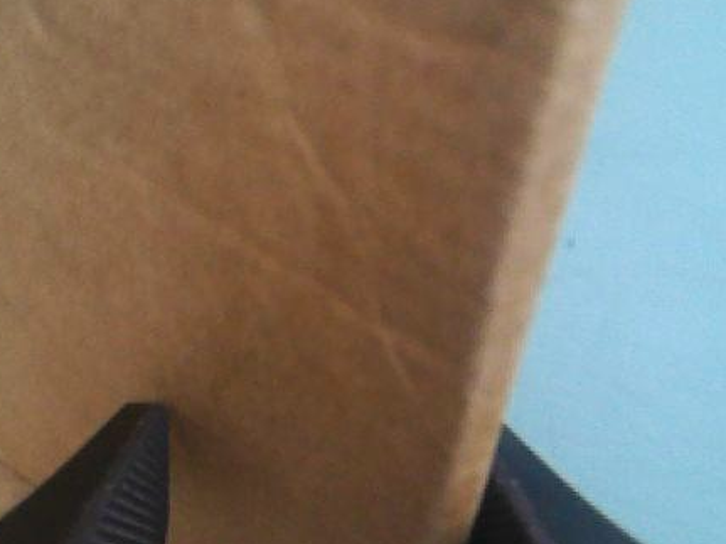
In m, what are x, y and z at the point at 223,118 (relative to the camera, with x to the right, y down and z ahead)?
(-0.017, -0.018, 0.097)

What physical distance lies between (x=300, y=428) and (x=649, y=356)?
0.414 feet

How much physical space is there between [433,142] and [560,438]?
5.71 inches

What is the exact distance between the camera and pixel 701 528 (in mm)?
206

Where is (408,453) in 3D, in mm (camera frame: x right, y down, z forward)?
(5, 22, 102)

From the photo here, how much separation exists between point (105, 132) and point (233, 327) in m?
0.032

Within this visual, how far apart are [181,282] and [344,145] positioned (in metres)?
0.041

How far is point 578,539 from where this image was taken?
3.42 inches

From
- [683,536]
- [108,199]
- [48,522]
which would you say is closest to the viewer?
[48,522]

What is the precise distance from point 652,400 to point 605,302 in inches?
1.01

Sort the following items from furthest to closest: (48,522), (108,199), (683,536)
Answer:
(683,536)
(108,199)
(48,522)

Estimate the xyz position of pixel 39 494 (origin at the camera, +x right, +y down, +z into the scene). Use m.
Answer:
(-0.035, 0.024, 0.090)

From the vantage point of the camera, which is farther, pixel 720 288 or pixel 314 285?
pixel 720 288

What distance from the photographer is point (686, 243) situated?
218 mm

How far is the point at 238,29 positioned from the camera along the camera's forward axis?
0.089m

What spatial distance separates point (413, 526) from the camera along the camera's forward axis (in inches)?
4.25

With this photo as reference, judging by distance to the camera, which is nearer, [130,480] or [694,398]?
[130,480]

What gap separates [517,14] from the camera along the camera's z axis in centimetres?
7.1

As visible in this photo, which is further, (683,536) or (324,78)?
(683,536)

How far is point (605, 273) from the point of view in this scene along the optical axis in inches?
8.52

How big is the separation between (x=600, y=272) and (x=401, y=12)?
0.152m

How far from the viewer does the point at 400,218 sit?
0.286 ft

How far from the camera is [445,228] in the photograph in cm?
8.4
